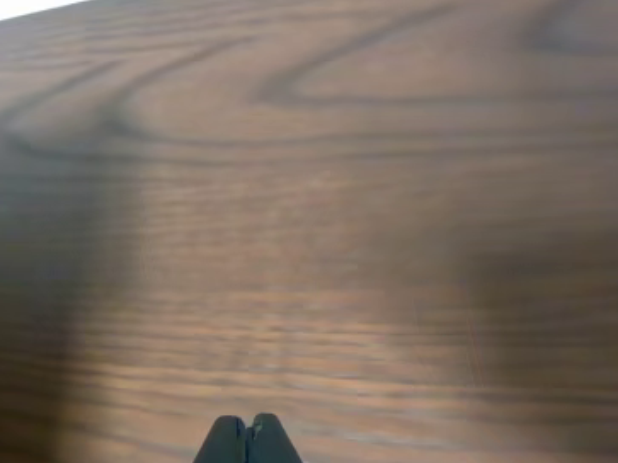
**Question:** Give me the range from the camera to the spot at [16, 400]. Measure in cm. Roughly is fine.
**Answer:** approximately 26cm

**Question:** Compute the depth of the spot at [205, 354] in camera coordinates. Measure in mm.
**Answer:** approximately 252mm

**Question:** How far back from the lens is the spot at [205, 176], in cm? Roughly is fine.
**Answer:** approximately 29cm

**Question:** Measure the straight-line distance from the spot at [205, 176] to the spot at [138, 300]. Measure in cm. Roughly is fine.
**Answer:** approximately 7cm

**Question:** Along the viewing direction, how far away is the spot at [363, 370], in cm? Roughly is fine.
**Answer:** approximately 23cm

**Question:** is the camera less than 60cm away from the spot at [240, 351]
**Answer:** yes

